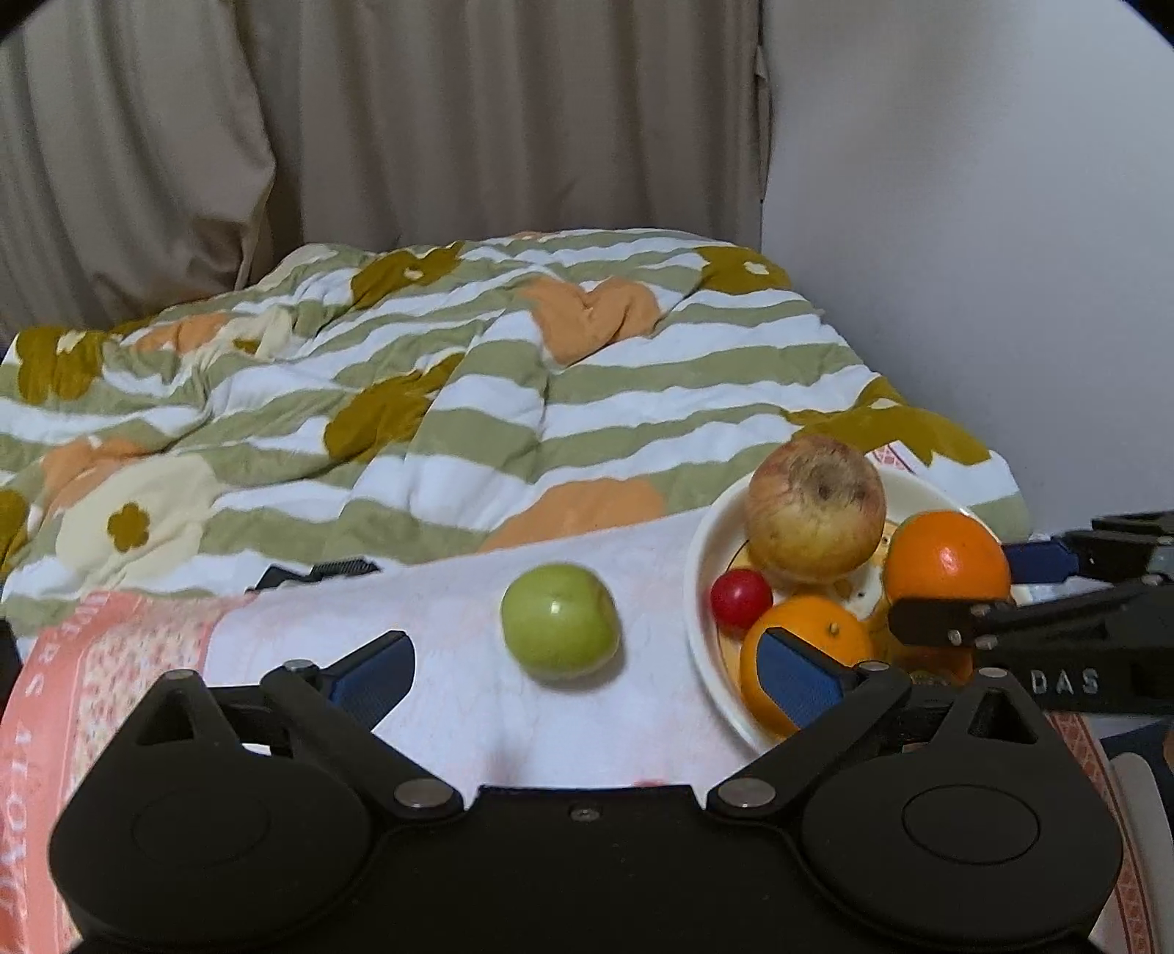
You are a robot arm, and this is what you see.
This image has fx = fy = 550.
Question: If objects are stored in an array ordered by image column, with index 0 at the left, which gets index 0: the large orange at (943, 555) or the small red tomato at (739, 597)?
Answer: the small red tomato

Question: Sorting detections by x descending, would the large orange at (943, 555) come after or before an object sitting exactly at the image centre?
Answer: before

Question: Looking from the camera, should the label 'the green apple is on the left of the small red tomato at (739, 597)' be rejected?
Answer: no

